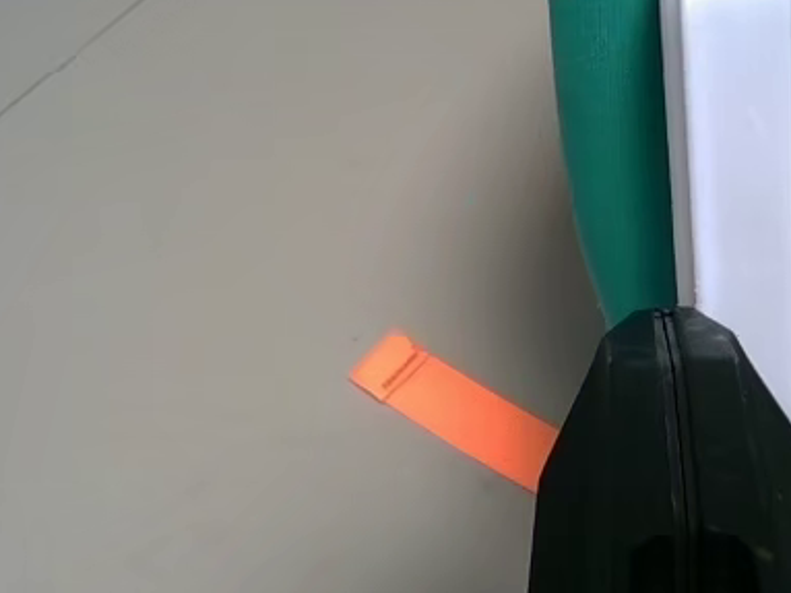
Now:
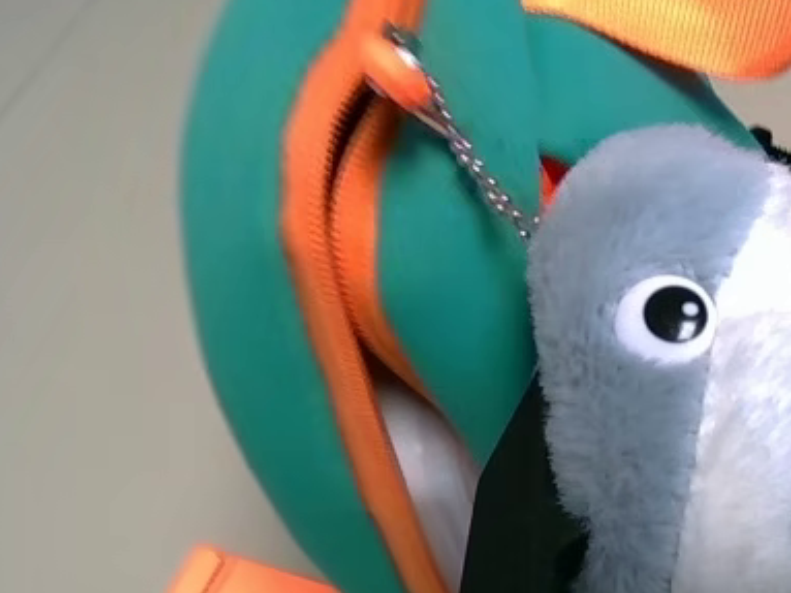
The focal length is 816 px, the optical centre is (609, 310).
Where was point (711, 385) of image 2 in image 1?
out of view
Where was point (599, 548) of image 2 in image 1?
moved
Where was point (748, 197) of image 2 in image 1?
out of view
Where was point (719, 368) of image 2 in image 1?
out of view
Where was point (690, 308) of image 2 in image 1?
out of view
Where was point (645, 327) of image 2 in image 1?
out of view
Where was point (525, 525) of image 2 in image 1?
on the gripper
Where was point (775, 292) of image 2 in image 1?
out of view
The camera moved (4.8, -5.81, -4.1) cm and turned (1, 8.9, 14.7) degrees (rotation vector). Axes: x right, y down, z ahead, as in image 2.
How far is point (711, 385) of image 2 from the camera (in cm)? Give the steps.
Match in image 1: out of view, so can't triangulate
Estimated depth ≈ 8.2 cm
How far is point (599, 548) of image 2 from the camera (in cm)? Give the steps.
Match in image 1: it moved, so can't triangulate
Estimated depth ≈ 8.5 cm
